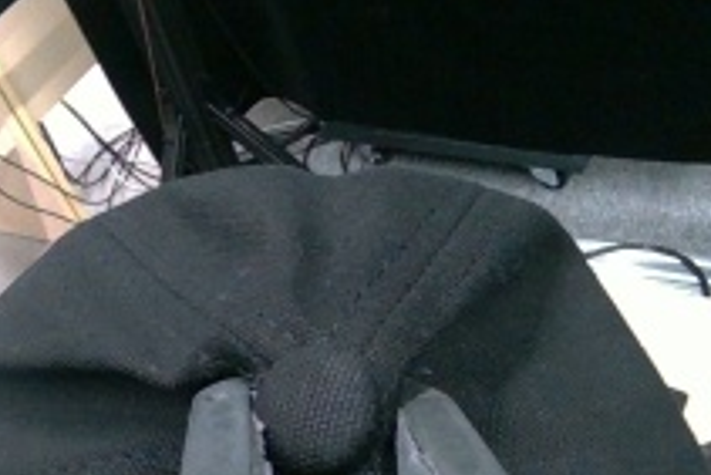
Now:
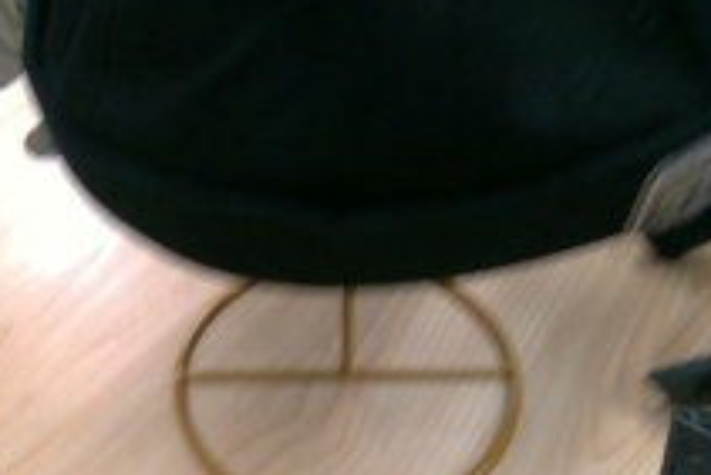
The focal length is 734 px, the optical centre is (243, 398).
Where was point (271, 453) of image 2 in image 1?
out of view
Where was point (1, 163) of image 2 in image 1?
hidden
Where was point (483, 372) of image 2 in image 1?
out of view
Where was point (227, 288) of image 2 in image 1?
out of view
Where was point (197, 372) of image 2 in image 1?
out of view
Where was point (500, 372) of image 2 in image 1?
out of view
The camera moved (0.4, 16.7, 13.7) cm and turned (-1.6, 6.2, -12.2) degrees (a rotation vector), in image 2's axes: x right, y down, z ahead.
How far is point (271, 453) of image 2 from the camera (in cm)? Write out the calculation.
In image 1: out of view, so can't triangulate
Depth ≈ 32.1 cm
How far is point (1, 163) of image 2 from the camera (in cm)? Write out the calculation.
In image 1: hidden, so can't triangulate
Depth ≈ 47.2 cm
